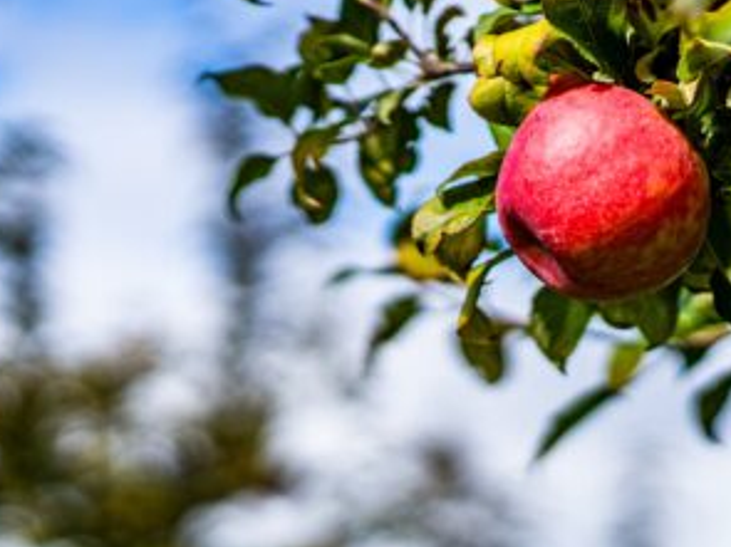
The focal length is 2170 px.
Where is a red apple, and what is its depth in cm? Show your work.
Pixel: (603, 194)
Opposite edges: (536, 107), (667, 280)
Size in the image = √((667 − 536)² + (280 − 107)²) = 217 px
True size ≈ 8.2 cm
Depth = focal length × true size ÷ size in the image = 2170 × 8.2 ÷ 217 = 82.0 cm
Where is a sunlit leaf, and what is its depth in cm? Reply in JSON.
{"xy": [590, 8], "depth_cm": 80.4}
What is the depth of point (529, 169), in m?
0.820
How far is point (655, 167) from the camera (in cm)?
80.6
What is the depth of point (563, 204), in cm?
82.2
